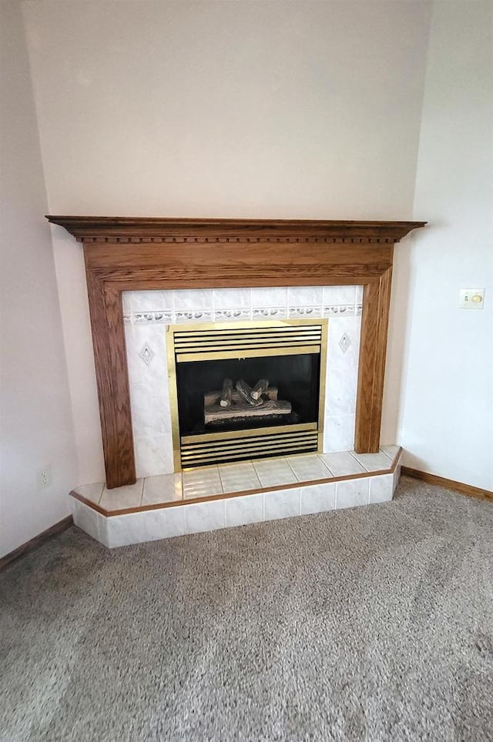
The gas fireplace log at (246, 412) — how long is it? Roughly 0.50 m.
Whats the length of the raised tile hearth Estimated 1.66 m.
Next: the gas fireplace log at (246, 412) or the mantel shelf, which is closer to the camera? The mantel shelf, it seems.
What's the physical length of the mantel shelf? I'd put the mantel shelf at 1.72 m.
